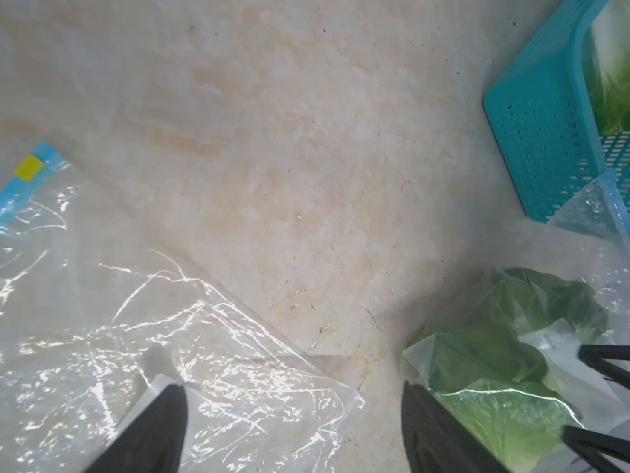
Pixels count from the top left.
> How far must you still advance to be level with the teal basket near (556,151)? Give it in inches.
9.2
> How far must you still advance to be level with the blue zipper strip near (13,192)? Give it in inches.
3.8
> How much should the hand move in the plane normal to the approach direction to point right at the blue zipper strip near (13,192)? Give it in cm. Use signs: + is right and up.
[-16.0, 3.0]
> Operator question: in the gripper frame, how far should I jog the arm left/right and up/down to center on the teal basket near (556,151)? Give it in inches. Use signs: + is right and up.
[11.0, 0.9]
